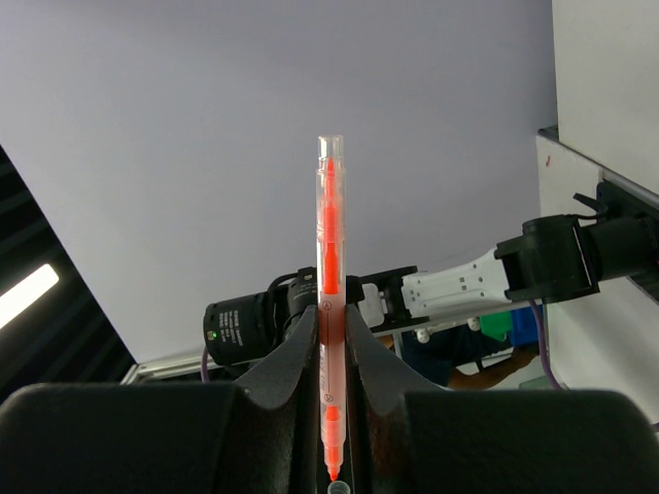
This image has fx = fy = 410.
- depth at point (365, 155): 69 cm
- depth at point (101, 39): 62 cm
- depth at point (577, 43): 48 cm
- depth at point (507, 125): 65 cm
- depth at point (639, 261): 40 cm
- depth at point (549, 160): 63 cm
